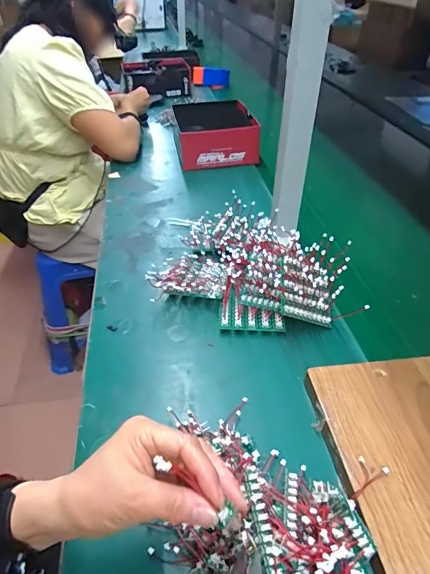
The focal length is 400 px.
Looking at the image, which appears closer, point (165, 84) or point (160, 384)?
point (160, 384)

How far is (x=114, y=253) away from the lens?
679 millimetres

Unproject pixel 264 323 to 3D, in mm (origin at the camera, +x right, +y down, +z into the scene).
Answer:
(66, 49, 529)

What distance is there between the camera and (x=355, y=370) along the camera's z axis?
0.46 metres

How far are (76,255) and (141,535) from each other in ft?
3.05

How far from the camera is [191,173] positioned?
0.91 meters

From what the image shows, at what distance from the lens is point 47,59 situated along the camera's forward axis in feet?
2.96

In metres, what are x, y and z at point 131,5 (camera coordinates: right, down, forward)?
(-0.432, -1.449, 1.989)

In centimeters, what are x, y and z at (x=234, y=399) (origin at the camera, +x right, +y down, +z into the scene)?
(2.3, 12.9, 46.0)

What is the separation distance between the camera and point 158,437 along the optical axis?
271 millimetres

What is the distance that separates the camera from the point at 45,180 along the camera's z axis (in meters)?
1.03

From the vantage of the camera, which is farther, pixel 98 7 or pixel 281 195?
pixel 98 7

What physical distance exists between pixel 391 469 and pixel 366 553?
0.08 m

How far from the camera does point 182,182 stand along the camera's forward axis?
0.88 meters

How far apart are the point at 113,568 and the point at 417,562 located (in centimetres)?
24.3

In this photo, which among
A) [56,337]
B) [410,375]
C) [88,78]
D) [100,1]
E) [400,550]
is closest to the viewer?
[400,550]

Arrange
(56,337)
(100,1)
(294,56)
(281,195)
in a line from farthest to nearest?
(56,337) → (100,1) → (281,195) → (294,56)

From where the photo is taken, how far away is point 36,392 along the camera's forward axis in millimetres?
1316

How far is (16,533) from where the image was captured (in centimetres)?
27.5

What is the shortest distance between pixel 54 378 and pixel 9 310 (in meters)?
0.45

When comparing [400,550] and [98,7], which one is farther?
[98,7]

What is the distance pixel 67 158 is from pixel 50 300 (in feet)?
1.56

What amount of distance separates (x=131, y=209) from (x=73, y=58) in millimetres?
433
